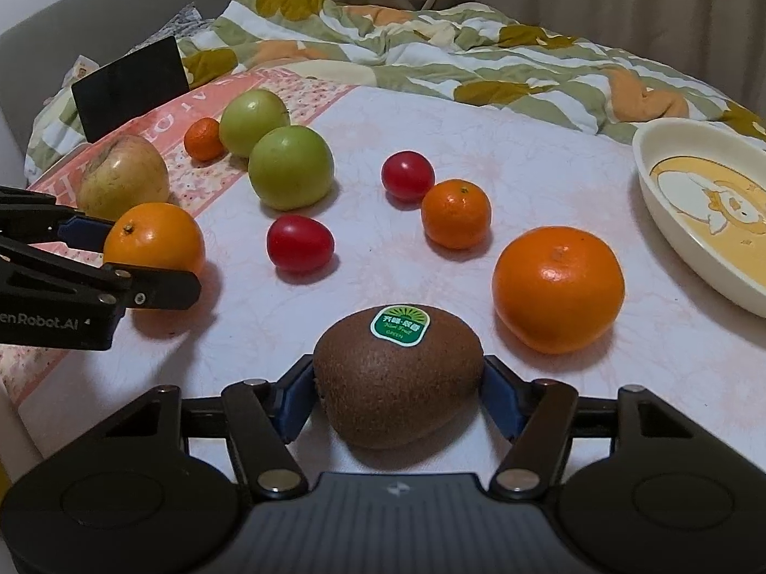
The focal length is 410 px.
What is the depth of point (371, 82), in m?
0.750
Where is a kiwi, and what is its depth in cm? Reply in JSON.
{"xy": [386, 394], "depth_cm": 11.2}
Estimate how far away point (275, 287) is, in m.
0.206
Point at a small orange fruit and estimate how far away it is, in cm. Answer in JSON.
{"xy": [559, 281], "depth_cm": 15.1}
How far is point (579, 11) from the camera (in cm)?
106.7
